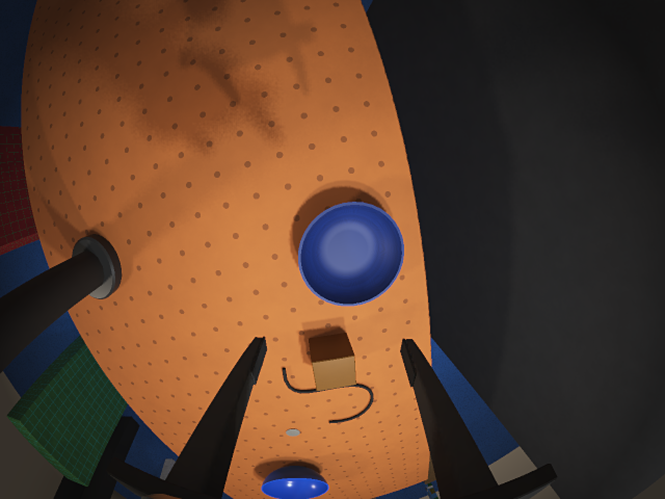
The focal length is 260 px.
What's the straight distance from the coin at pixel (292,431) over to the bowl at pixel (350,254)? Use a full sentence.

The distance separating the coin at pixel (292,431) and the bowl at pixel (350,254) is roughly 34.7 centimetres.

Could you estimate how far the cube at pixel (333,361) is from the camera? Use a full sentence.

The scene depth at the cube at pixel (333,361) is 29.0 centimetres.

Could you estimate how far the coin at pixel (292,431) is from the camera? Use a full sentence.

The distance between the lens and the coin at pixel (292,431) is 38.7 centimetres.

Between pixel (242,126) and the bowl at pixel (350,254), which is nearer the lens? Use a full sentence.

The bowl at pixel (350,254) and pixel (242,126) differ in depth, and the closer of them is pixel (242,126).

How much distance separates the camera from pixel (548,104)? Use a full sentence.

Pixel (548,104) lies at roughly 30.7 centimetres from the camera.

